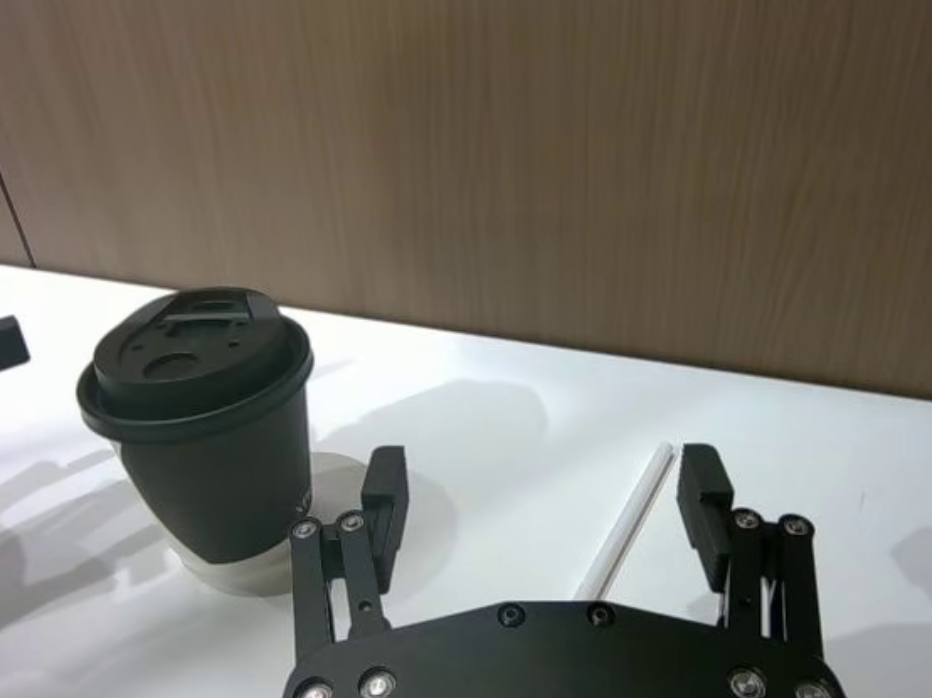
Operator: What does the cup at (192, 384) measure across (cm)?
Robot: 7.4
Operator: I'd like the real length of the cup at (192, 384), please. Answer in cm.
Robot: 12.2
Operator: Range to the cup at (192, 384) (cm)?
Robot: 23.7
